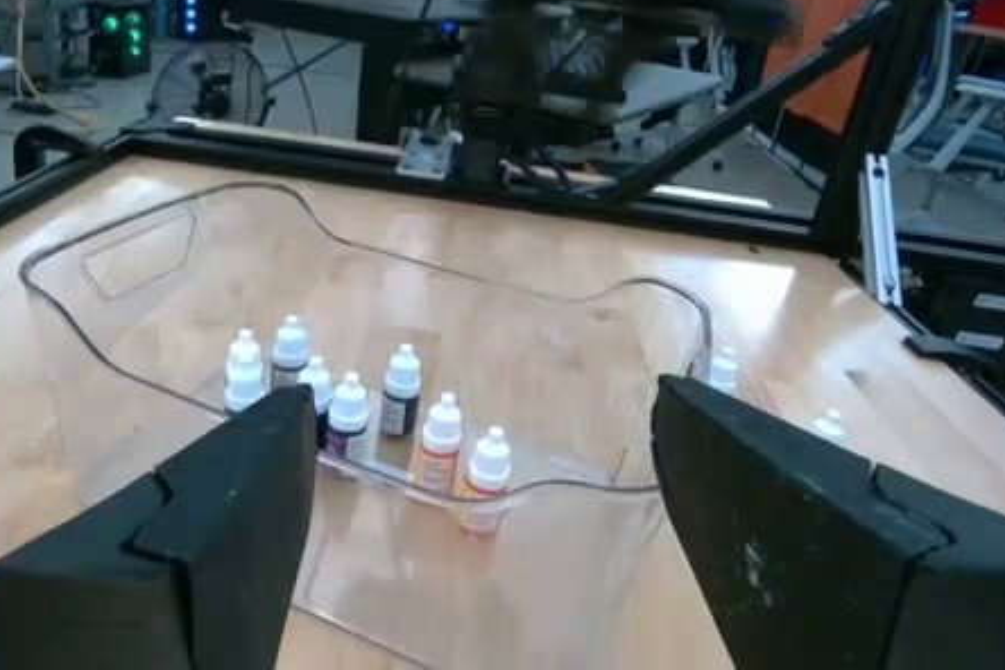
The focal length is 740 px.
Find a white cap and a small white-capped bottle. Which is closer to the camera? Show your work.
White cap: at (351, 397), depth ≈ 34.4 cm
Small white-capped bottle: at (293, 338), depth ≈ 38.4 cm
Comparison: 34.4 < 38.4
Closer: white cap
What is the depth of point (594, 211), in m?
0.748
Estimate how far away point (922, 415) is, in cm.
46.8
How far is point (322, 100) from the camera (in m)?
3.413
